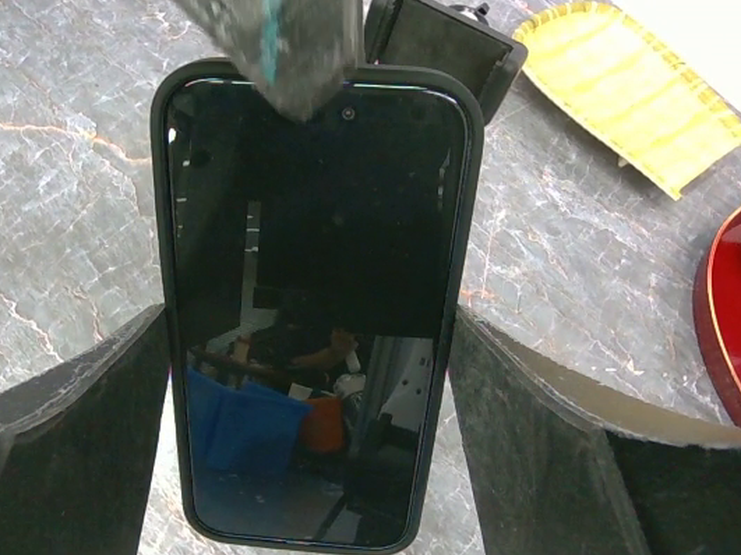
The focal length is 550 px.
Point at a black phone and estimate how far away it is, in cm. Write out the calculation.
Position in the image: (313, 236)
Endpoints: (167, 302), (454, 314)
Size in pixels = sqrt((454 - 167)^2 + (314 - 302)^2) = 287 px
True size ≈ 7.2 cm
Distance from the camera = focal length * true size / size in pixels = 550 * 7.2 / 287 = 13.8 cm
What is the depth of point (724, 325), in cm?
41.1
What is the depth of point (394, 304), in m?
0.135
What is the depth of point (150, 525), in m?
0.293
